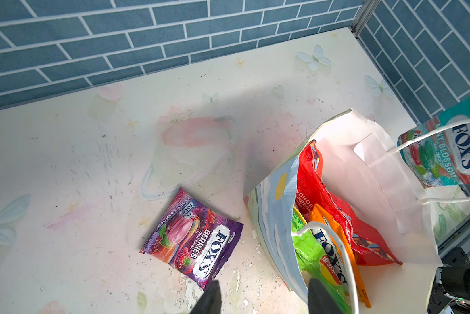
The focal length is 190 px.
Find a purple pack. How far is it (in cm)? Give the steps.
Location: (195, 237)
Opposite edges: (160, 219), (227, 259)
Size in the image = √((227 - 160)² + (259 - 219)²) = 78 px
Real size ≈ 15.1 cm
Depth = focal length · real size / size in the image = 190 · 15.1 / 78 = 36.8 cm
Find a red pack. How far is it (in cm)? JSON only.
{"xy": [371, 250], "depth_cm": 26.1}
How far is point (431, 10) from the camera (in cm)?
56.6
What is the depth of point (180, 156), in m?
0.455
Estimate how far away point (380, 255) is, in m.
0.258
